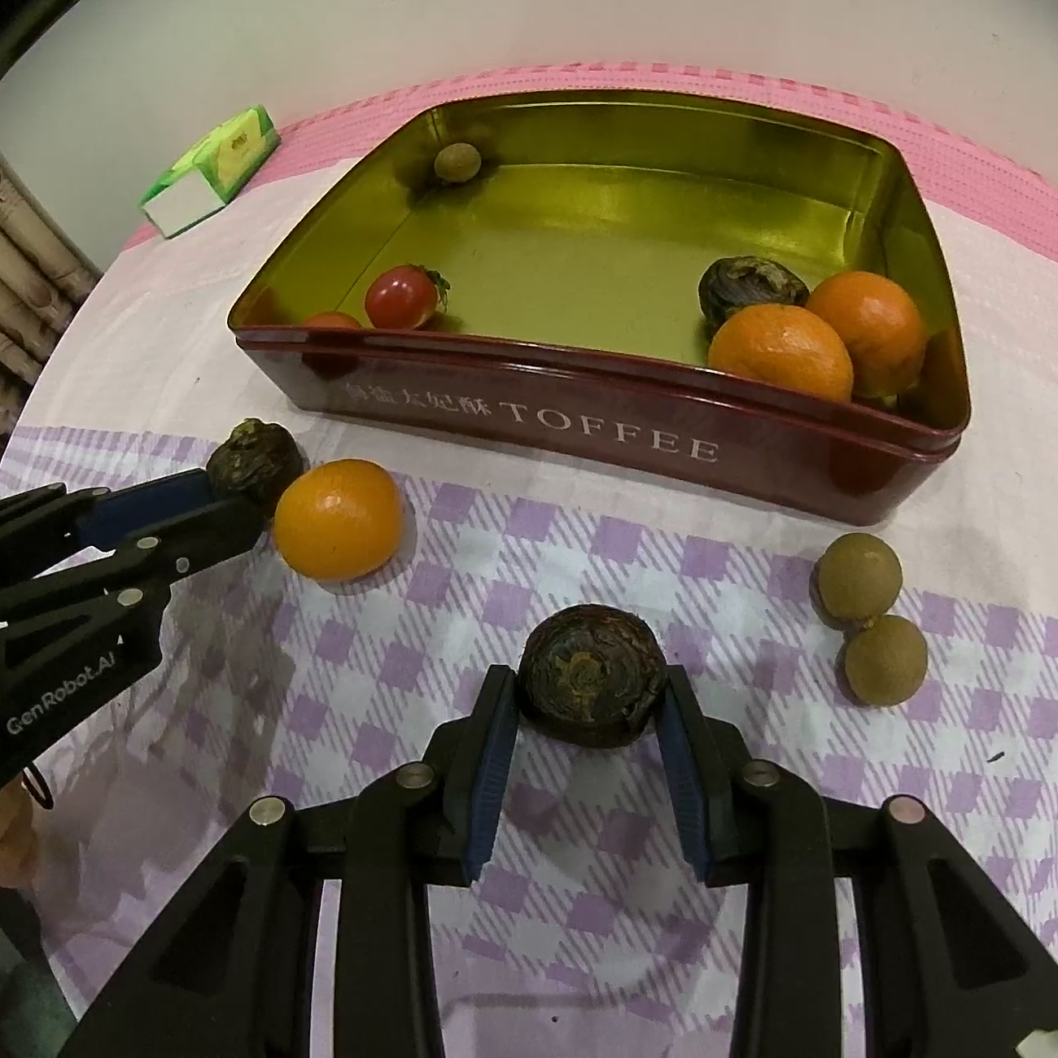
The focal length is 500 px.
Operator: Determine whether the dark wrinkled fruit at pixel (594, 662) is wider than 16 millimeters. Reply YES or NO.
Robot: YES
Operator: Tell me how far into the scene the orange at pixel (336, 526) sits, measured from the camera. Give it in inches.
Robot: I'd say 5.0 inches.
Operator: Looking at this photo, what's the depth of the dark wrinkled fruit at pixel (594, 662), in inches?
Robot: 4.3 inches.
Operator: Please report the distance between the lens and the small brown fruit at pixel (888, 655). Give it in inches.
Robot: 4.2 inches or so.
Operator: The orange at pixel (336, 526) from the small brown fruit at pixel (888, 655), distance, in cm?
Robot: roughly 14.8 centimeters
